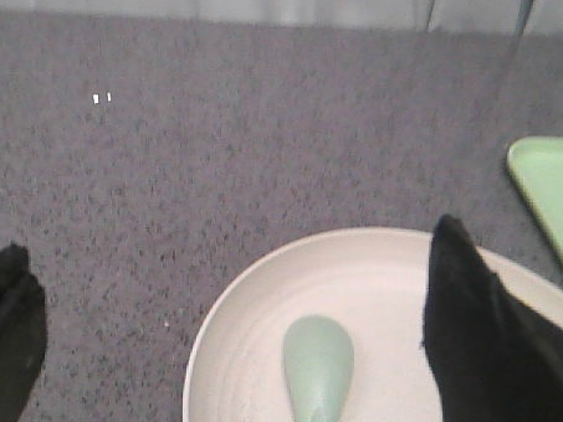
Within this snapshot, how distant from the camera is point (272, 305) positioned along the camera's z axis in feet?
1.157

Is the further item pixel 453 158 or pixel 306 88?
pixel 306 88

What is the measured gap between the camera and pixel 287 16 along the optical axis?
2.211ft

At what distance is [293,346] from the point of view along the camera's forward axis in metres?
0.333

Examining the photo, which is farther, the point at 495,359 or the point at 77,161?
the point at 77,161

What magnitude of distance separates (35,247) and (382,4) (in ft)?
1.531

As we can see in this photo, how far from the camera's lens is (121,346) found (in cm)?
33.6

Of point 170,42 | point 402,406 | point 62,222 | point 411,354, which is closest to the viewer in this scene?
point 402,406

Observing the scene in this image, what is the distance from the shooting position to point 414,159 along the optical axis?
0.489m

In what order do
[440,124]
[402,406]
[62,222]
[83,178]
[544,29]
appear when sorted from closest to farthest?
[402,406] < [62,222] < [83,178] < [440,124] < [544,29]

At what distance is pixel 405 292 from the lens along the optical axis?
375 mm

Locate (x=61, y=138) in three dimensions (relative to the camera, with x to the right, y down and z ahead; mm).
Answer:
(-173, -57, 470)

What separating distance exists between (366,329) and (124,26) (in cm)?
43.9

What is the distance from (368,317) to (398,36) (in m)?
0.407

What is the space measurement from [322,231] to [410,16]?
369mm

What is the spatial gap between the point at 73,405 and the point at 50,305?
0.215ft

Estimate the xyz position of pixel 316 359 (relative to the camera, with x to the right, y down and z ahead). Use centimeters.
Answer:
(1.8, 7.7, 32.6)

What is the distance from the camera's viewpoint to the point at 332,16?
67.6cm

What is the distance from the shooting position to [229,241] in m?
0.402

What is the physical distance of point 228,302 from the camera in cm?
33.1

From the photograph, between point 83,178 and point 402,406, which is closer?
point 402,406

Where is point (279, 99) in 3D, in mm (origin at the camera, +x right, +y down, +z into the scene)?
(-2, -100, 541)

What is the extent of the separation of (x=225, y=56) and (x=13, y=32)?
22.0cm
